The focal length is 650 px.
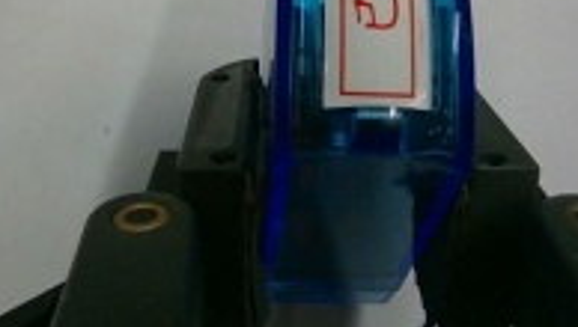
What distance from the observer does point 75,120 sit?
0.129m

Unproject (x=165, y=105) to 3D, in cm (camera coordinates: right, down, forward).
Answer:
(-2.6, -1.2, 13.2)

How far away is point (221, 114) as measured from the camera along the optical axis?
9.1cm

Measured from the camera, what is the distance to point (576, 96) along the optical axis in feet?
0.472

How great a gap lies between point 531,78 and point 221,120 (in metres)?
0.085

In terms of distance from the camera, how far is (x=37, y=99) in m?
0.129

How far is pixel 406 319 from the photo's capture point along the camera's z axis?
121 mm

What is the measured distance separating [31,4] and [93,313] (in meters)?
0.101

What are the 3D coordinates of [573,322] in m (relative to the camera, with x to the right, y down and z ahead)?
(0.026, 0.014, 0.061)

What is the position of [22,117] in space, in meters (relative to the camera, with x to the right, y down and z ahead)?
(-0.054, -0.009, 0.128)

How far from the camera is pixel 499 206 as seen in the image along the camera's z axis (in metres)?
0.073

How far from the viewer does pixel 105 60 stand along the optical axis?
0.135 m

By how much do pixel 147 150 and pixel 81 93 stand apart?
0.062 ft

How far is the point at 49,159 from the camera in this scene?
12.5cm

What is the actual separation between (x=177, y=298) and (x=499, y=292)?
3.8 centimetres

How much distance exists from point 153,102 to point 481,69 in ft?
0.236

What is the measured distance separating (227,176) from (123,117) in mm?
60

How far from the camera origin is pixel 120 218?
74 mm
